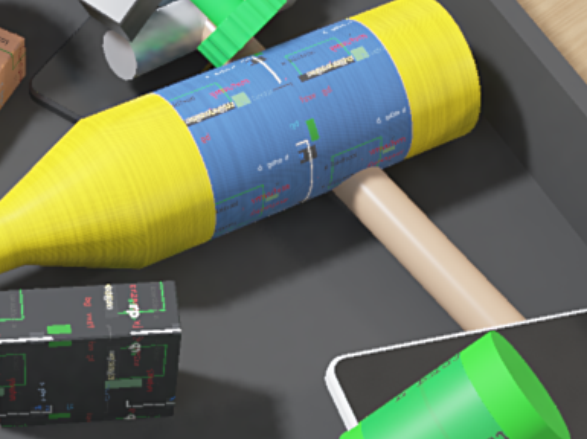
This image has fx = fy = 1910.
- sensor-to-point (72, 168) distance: 87.5 cm
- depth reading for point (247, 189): 89.7 cm
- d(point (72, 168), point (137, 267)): 6.1 cm
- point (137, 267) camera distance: 90.3 cm
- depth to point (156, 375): 85.0 cm
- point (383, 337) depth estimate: 91.9 cm
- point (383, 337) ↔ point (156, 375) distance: 12.6 cm
